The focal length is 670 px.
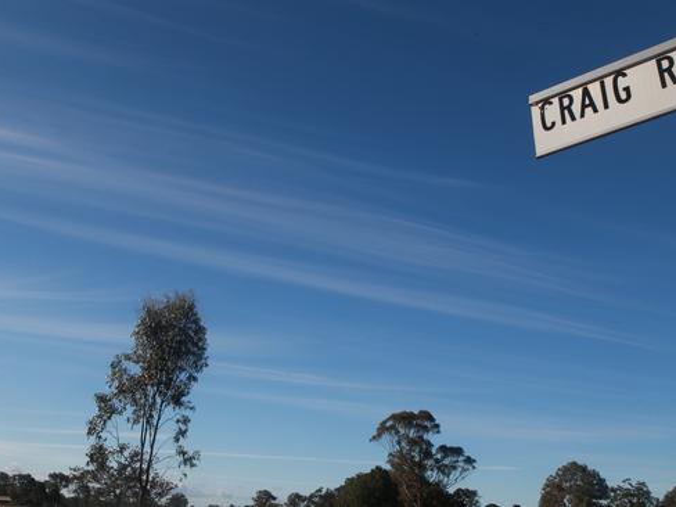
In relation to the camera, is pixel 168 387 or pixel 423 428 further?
pixel 423 428

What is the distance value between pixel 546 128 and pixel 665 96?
57cm

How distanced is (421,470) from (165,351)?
42.5m

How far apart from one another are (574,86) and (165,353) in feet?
94.1

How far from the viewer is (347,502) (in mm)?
71878

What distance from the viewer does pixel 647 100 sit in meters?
2.98

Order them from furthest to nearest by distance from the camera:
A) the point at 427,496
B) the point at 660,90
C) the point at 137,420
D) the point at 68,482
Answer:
the point at 427,496, the point at 68,482, the point at 137,420, the point at 660,90

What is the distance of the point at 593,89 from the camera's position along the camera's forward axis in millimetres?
3184

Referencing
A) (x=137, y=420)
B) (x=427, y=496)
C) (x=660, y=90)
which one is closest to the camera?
(x=660, y=90)

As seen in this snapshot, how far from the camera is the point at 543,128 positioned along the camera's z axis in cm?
330

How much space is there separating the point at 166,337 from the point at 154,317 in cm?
102

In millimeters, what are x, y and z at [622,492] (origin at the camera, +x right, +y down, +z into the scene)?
(31022, 26080, 71832)

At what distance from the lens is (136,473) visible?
29.0 m

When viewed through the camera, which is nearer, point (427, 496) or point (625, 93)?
point (625, 93)

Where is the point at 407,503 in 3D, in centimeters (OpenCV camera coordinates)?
(702, 2509, 6732)

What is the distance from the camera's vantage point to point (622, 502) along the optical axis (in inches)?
2787

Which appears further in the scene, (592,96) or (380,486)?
(380,486)

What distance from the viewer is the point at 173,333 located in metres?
30.3

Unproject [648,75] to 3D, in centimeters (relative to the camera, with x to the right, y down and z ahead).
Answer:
(143, -82, 302)

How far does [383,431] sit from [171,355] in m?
40.7

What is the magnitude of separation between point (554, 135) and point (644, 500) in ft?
259

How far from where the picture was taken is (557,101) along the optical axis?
3.31 m

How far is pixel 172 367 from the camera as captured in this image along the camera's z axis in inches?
1188
